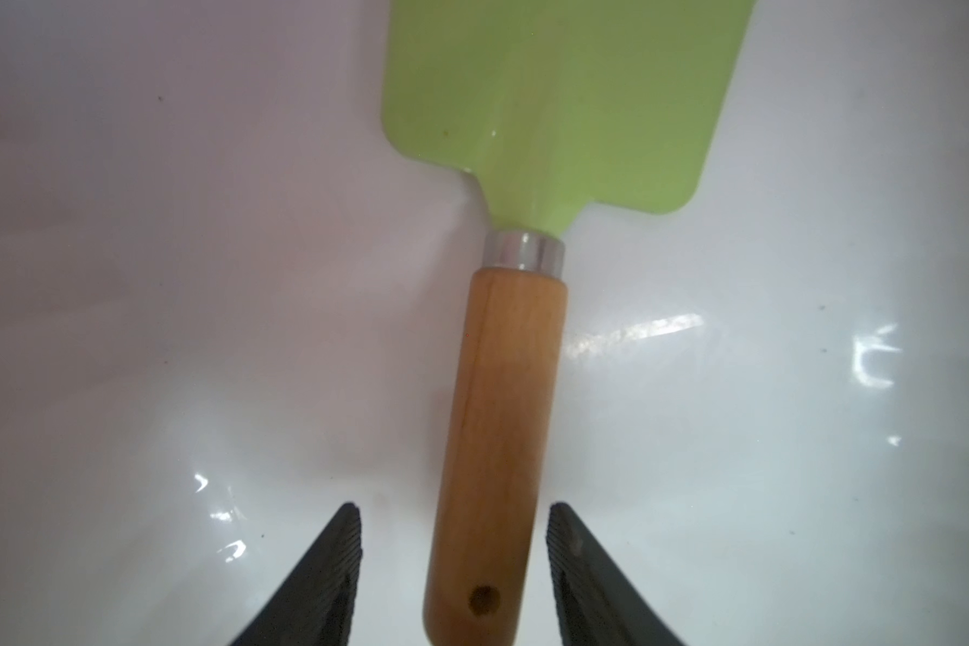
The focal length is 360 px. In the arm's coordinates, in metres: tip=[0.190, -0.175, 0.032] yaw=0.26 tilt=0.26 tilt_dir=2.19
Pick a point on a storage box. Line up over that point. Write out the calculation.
Storage box: at (155, 338)
Going straight down, the gripper lands at: (452, 527)
Offset right in the picture: about -0.093 m
Offset up in the picture: about 0.041 m
Picture right, in the arm's axes = (cos(yaw), sin(yaw)) = (cos(0.26), sin(0.26)) = (0.966, 0.257)
Picture up, in the arm's axes = (-sin(yaw), cos(yaw)) = (-0.257, 0.966)
Move = offset right * picture right + offset up * picture up = -0.093 * (0.966, 0.257) + 0.041 * (-0.257, 0.966) = (-0.100, 0.016) m
Goal = tip + move = (0.190, -0.175) + (-0.100, 0.016) = (0.090, -0.159) m
Length of the move = sqrt((-0.100)^2 + 0.016^2) = 0.101 m
Lined up already (within 0.02 m)? 0.101 >= 0.02, so no
